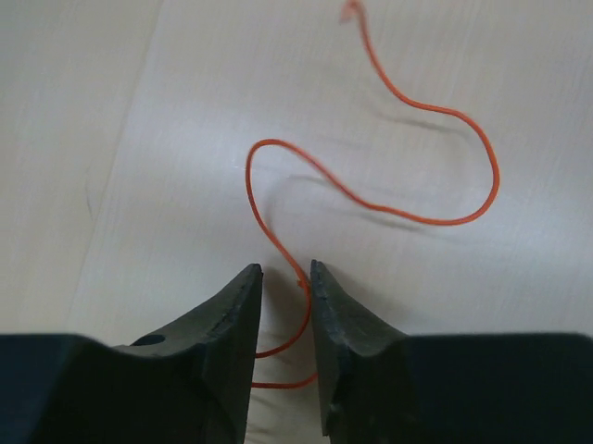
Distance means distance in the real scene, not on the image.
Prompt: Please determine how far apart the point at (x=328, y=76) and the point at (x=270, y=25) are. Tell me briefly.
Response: 3.6 cm

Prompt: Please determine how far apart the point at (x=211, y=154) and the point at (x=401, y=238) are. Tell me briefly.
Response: 9.0 cm

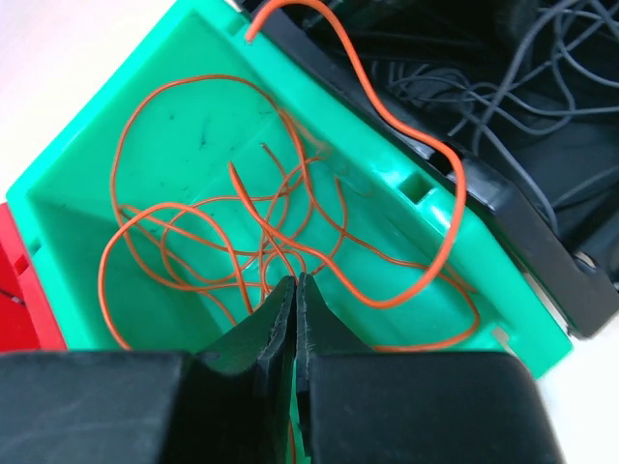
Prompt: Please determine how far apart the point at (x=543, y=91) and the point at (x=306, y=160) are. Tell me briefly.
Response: 11.7 cm

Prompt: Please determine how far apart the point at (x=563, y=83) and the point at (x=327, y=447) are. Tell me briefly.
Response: 20.2 cm

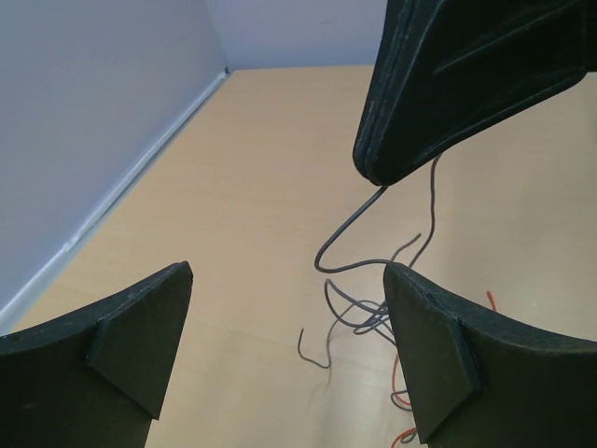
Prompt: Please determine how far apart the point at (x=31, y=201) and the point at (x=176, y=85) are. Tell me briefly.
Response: 36.4 cm

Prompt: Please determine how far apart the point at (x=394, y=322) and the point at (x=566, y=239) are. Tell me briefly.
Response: 35.7 cm

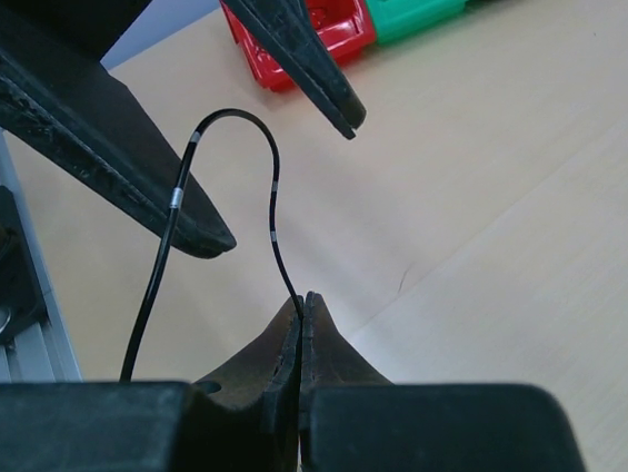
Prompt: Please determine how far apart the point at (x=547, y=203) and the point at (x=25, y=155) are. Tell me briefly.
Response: 52.6 cm

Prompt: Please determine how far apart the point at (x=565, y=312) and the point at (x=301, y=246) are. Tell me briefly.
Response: 17.5 cm

